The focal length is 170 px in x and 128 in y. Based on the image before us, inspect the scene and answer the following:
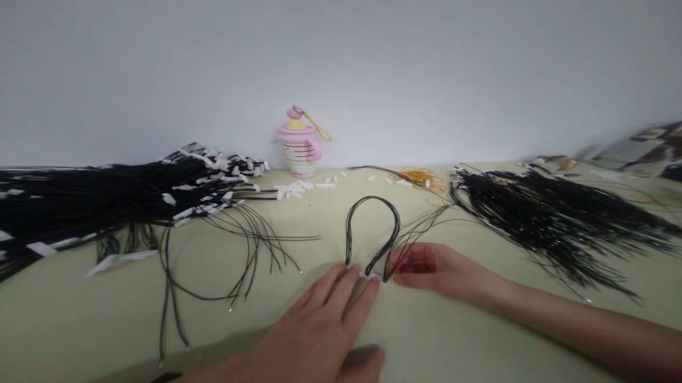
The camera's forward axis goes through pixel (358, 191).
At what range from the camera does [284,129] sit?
1.296 feet

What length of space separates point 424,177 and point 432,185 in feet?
0.20

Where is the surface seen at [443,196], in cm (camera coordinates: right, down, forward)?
(21.9, 1.8, 43.7)

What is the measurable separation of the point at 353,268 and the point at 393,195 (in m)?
0.25

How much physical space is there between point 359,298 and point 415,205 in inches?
10.72

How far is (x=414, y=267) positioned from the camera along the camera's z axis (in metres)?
0.23

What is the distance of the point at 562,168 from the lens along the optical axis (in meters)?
0.67

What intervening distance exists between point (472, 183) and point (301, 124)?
0.50 meters

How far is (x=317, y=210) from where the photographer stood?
351mm

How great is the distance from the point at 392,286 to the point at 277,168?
506 millimetres

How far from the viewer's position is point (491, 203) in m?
0.41

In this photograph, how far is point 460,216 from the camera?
0.36 meters

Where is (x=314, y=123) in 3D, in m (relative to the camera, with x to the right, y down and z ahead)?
(-0.107, -0.214, 0.401)

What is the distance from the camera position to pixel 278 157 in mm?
521

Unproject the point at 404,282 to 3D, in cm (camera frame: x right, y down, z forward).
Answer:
(5.0, 13.4, 18.6)

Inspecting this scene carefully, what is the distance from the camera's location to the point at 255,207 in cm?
34.5

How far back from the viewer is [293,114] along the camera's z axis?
377 mm

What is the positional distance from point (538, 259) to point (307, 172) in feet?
1.70
